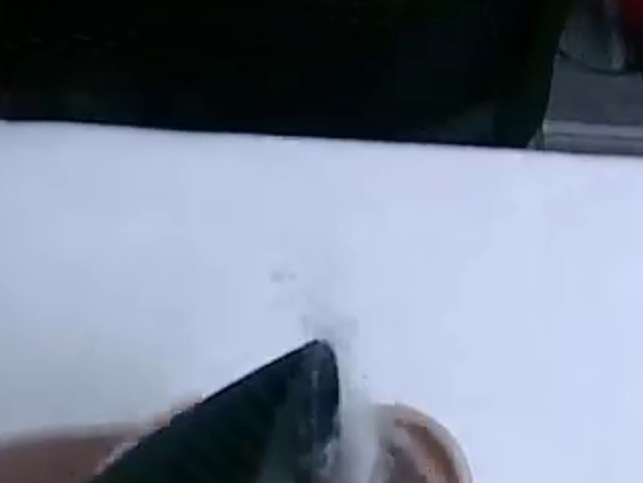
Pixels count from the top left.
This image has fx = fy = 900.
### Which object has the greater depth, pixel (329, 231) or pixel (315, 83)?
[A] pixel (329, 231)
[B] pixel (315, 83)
B

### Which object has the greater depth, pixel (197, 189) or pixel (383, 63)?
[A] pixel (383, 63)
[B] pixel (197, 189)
A

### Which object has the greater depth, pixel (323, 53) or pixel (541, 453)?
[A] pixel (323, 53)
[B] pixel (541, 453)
A

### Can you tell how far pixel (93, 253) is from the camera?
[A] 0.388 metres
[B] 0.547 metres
A

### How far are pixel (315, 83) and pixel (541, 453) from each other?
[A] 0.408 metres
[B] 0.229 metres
A

